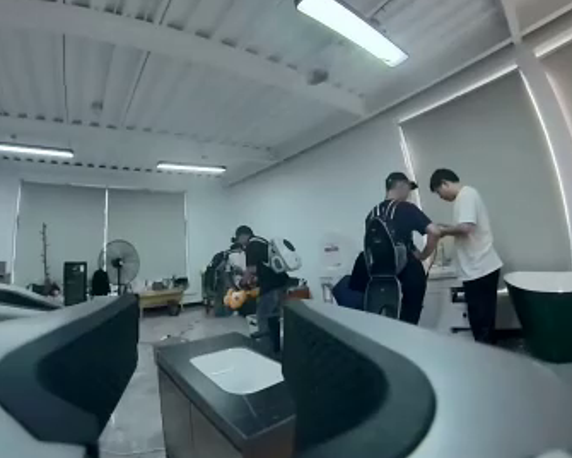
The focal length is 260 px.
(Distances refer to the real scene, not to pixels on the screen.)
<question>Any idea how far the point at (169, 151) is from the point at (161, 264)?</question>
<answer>approximately 2.55 m</answer>
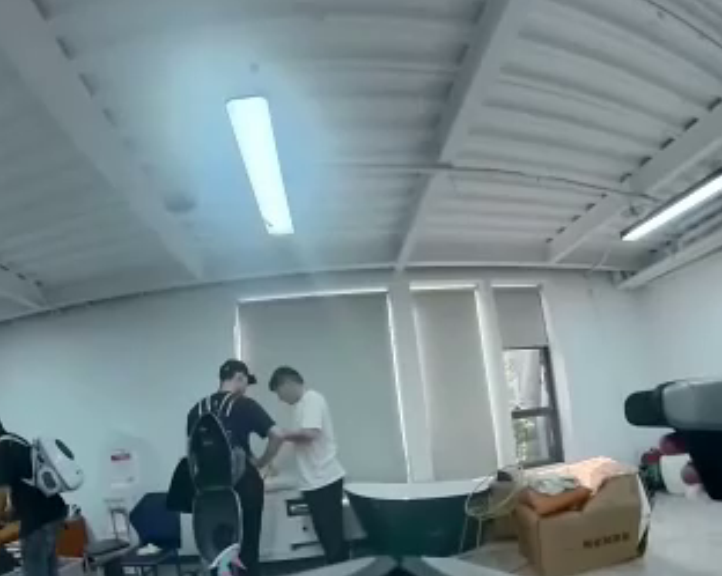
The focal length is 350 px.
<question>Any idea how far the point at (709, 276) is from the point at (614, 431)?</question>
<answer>approximately 2.05 m</answer>
